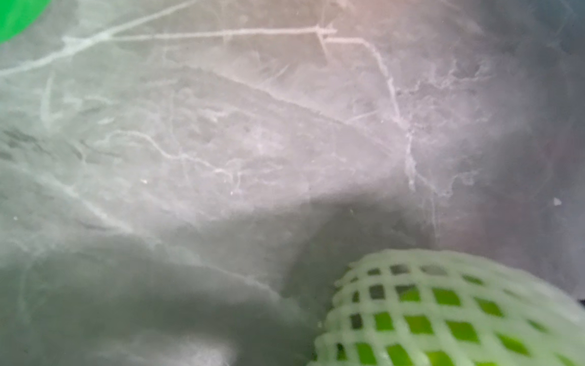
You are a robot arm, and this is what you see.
Q1. Relative to the camera, is the point at 189,104 farther off than the point at 4,143?
A1. Yes

Q2. For this image, determine the depth of the point at 435,237. Report lengths in m. Digits only.
A2. 0.16

Q3. Identify whichever of the point at 301,41 and the point at 512,229 lies farther from the camera.
A3. point at 512,229

Q4. Which of the two, the point at 501,188 or the point at 60,252, is further from the camera?
A4. point at 501,188

Q5. The point at 435,237 and the point at 4,143: distance, in m? Digits only.
A5. 0.16

Q6. Measure the point at 189,104 to the point at 60,252, straight line. Report lengths in m. Digits only.
A6. 0.06

